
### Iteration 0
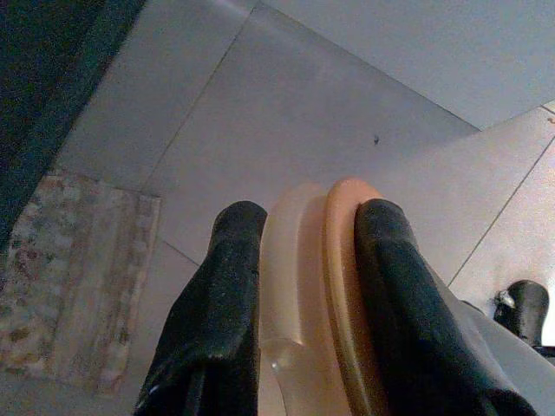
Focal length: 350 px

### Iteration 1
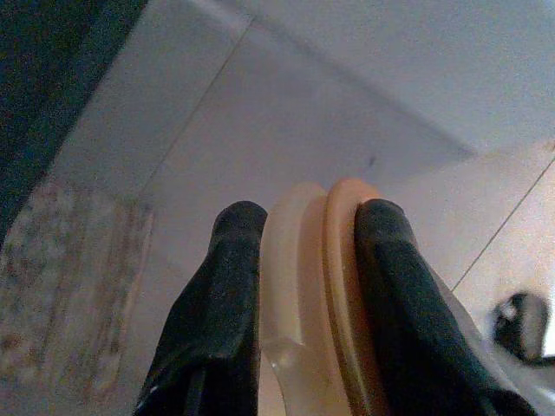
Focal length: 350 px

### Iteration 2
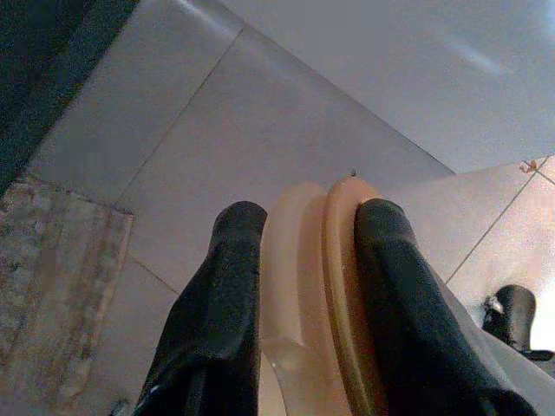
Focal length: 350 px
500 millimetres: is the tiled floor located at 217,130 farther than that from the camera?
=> yep
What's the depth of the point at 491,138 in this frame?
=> 443 millimetres.
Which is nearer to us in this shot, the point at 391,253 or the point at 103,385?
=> It looks like the point at 391,253 is nearer.
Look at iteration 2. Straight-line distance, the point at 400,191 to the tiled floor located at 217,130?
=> Straight line: 350 millimetres.
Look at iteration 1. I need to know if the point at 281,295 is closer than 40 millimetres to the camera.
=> nope
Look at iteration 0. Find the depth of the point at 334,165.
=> Estimated at 637 millimetres.
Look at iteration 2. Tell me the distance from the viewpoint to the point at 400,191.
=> Roughly 622 millimetres from the viewpoint.
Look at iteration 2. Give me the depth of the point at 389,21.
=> The camera is 368 millimetres from the point at 389,21.
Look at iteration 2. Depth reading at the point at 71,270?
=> Roughly 643 millimetres.
